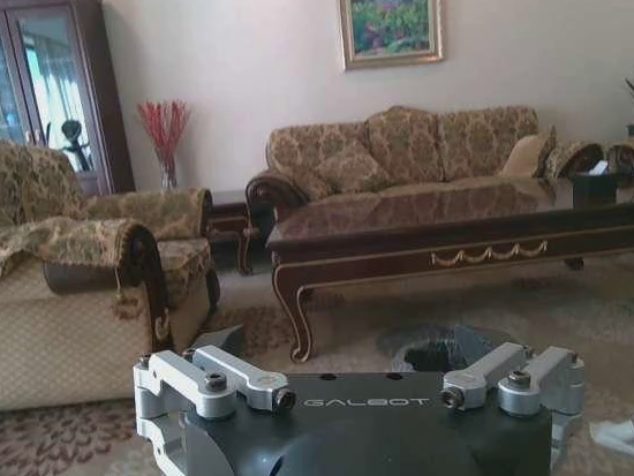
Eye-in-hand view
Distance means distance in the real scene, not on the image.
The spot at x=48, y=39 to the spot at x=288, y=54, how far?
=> 166.7 centimetres.
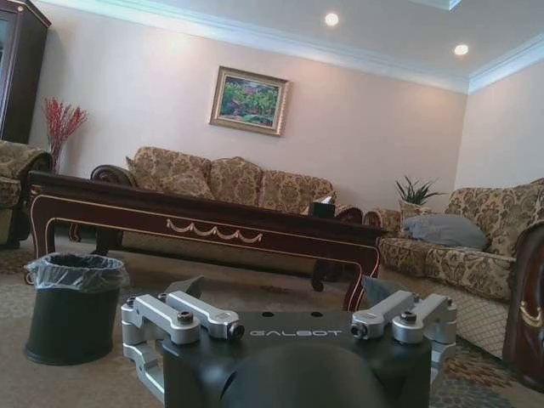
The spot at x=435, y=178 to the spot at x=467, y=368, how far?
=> 304.9 centimetres.
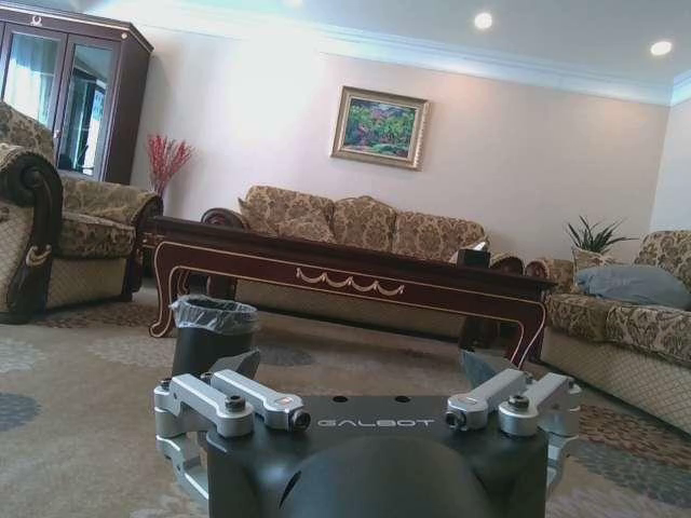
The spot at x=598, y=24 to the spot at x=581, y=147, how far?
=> 102.3 centimetres.
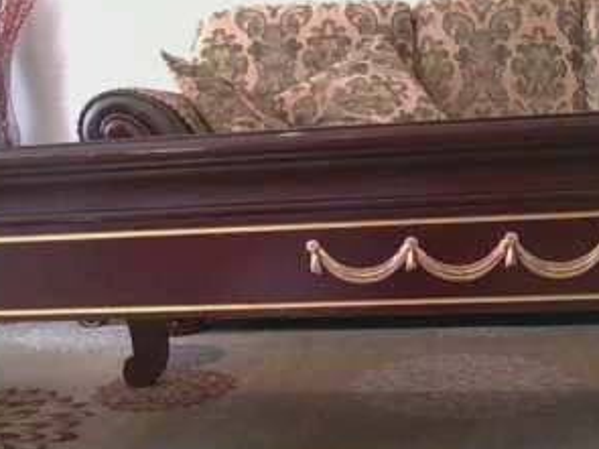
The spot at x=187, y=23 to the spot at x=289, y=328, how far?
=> 140.1 centimetres.
